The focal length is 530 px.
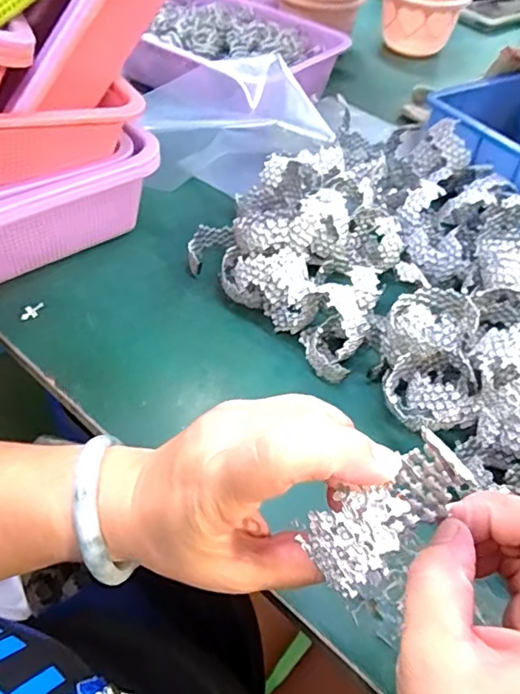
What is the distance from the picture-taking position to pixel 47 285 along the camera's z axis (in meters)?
0.48

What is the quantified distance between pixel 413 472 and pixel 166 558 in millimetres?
103

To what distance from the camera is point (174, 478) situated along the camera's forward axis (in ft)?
0.63

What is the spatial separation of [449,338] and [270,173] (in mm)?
255

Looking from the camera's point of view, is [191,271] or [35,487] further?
[191,271]

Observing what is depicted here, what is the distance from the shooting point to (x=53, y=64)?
0.40 meters

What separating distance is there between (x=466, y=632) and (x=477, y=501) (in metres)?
0.05

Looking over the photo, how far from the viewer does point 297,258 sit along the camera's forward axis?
45.7cm

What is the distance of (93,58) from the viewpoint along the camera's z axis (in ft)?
1.40

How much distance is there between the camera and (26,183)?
434mm

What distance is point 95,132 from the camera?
17.29 inches

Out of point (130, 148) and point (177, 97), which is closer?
point (130, 148)

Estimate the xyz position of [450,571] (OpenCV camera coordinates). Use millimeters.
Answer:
(67, 79, 181)

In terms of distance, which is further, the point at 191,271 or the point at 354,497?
the point at 191,271

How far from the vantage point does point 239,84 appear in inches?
24.65

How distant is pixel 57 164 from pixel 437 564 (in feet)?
1.35

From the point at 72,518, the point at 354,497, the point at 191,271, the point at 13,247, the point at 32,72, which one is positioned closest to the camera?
the point at 354,497

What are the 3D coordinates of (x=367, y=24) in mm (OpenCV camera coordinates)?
(194, -580, 986)

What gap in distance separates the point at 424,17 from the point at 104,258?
0.69 meters

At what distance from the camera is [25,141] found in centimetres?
40.9

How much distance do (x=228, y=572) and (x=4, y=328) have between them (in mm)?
337

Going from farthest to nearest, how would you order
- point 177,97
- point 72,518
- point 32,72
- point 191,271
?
point 177,97, point 191,271, point 32,72, point 72,518

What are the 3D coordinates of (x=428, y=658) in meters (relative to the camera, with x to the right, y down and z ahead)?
(0.055, 0.101, 0.166)
